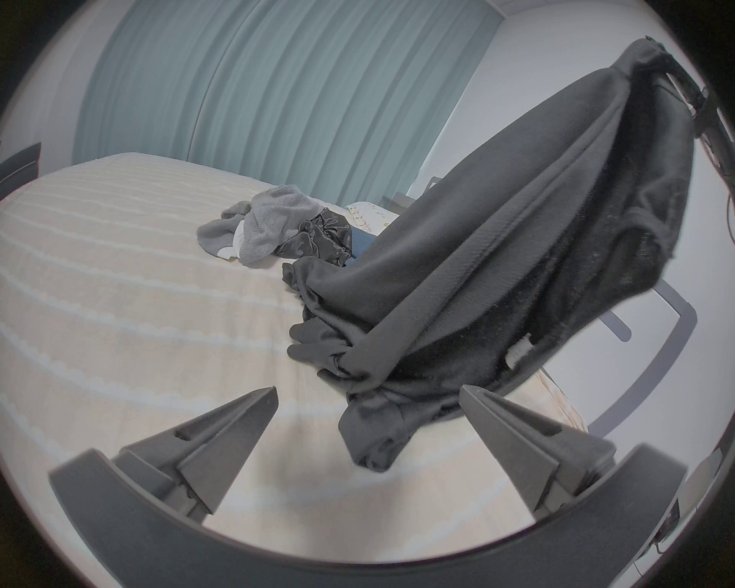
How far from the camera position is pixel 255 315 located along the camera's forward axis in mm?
236

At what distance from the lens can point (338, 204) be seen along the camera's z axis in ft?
4.877

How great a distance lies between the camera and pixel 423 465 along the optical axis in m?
0.163

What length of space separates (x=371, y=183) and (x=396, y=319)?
1607 millimetres

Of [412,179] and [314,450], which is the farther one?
[412,179]

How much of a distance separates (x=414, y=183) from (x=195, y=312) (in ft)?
5.503

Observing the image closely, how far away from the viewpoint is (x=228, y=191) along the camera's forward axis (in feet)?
1.910

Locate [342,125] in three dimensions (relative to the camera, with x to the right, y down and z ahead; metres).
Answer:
(-0.164, -1.168, 1.123)

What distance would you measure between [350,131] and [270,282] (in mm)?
1416

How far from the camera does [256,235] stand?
0.301 meters

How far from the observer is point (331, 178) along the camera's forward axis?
1.337m

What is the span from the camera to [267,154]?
43.96 inches

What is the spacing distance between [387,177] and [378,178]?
0.078 meters

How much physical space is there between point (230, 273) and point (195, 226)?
0.602ft

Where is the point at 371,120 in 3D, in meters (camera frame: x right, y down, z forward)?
(0.034, -1.232, 1.139)

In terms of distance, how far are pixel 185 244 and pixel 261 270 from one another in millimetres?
153

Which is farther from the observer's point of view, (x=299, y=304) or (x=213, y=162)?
(x=213, y=162)

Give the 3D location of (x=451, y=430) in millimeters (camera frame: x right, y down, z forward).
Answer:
(110, 178, 212)

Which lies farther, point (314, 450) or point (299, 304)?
point (299, 304)

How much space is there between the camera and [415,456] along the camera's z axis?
16.9 centimetres

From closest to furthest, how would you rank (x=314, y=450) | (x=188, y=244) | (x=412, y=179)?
1. (x=314, y=450)
2. (x=188, y=244)
3. (x=412, y=179)

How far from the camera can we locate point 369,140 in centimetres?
123.8

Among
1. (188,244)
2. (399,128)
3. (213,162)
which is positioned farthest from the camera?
(399,128)
